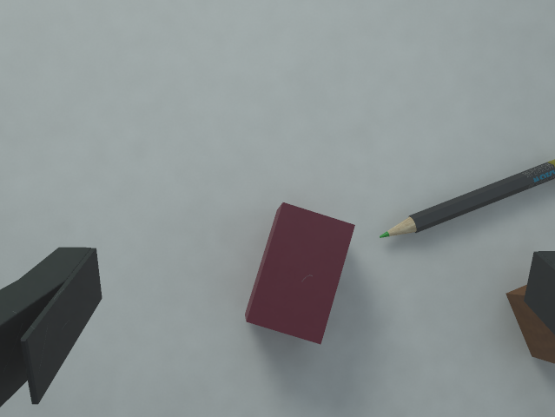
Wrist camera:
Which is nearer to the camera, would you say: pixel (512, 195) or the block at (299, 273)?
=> block at (299, 273)
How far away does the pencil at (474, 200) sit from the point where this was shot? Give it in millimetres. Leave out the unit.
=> 258
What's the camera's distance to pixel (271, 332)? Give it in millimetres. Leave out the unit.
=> 252
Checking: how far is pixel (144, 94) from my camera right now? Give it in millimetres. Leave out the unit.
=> 259
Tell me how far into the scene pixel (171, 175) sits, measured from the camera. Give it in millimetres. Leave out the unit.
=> 256
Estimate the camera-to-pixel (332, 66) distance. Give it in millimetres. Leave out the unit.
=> 269
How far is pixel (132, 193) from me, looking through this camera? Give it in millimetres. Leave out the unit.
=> 254
